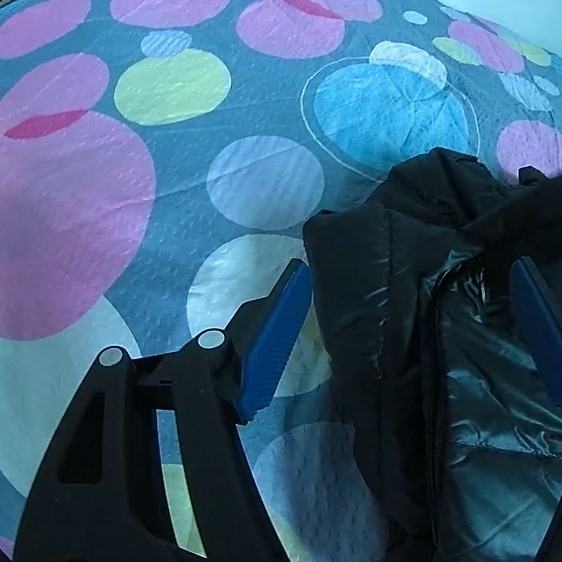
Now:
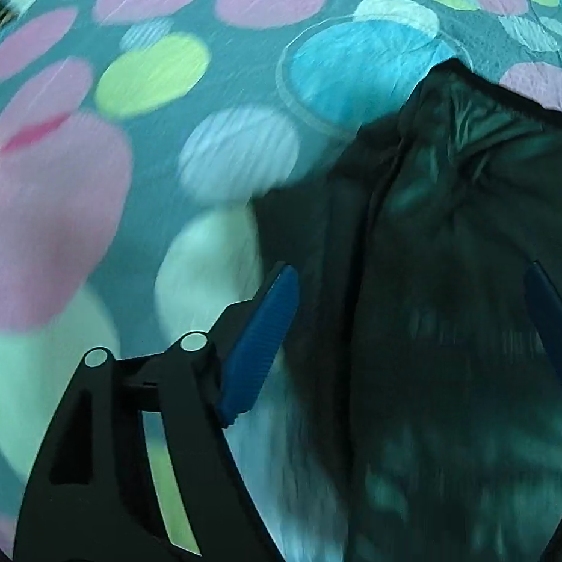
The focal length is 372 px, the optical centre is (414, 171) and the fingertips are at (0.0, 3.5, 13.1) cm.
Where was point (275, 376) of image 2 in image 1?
[311, 396]
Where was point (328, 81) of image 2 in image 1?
[348, 120]
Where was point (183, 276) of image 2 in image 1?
[215, 296]
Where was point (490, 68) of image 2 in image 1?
[491, 123]
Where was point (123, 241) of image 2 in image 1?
[148, 254]
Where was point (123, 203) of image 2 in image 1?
[147, 214]
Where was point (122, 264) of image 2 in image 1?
[147, 278]
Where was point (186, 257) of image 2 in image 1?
[217, 278]
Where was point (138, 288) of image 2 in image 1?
[166, 306]
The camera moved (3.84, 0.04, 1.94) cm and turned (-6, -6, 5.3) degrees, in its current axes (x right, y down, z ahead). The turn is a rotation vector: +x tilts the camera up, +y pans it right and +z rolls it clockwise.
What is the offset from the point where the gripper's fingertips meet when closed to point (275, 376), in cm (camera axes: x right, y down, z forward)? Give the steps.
Match in image 1: (311, 396)
Lens distortion: too large to triangulate
Depth by eye ≈ 13.7 cm
Right of the camera ≈ -6.1 cm
Down from the camera ≈ 9.0 cm
From the fingertips = (right, down, depth) − fingertips = (-6.1, 9.0, 13.7) − (0.0, 3.5, 13.1) = (-6.1, 5.5, 0.6) cm
Between the fingers? no
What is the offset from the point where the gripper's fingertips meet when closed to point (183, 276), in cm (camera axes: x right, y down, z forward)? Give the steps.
Match in image 1: (215, 296)
Lens distortion: too large to triangulate
Depth by eye ≈ 15.2 cm
Right of the camera ≈ -11.4 cm
Down from the camera ≈ 5.2 cm
From the fingertips = (right, down, depth) − fingertips = (-11.4, 5.2, 15.2) − (0.0, 3.5, 13.1) = (-11.4, 1.7, 2.1) cm
Between the fingers? no
